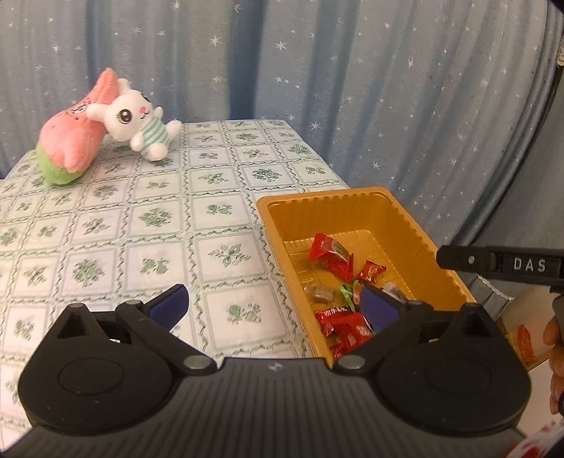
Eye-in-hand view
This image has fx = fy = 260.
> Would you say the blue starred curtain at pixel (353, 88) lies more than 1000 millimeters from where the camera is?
No
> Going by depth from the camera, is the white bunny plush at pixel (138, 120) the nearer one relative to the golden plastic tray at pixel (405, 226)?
No
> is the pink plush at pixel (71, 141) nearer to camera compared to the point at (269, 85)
Yes
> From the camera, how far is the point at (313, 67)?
About 66.9 centimeters
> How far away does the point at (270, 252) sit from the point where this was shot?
About 36.8 centimeters
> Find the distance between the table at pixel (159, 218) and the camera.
About 37.9 centimeters
